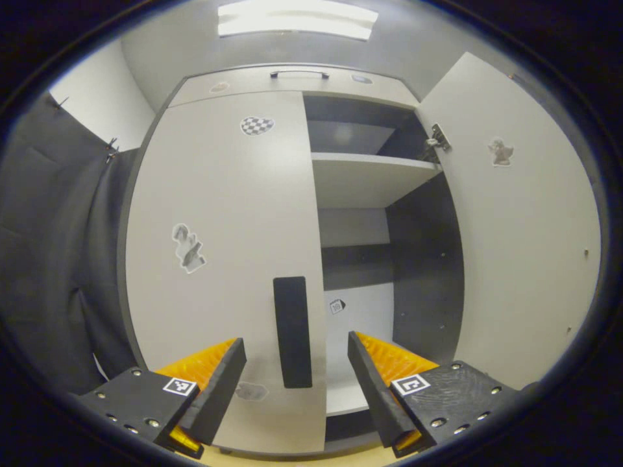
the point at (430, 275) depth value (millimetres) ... 363
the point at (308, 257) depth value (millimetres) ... 226
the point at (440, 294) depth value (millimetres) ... 325
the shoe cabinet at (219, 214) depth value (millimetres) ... 224
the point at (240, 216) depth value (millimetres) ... 227
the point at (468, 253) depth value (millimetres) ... 253
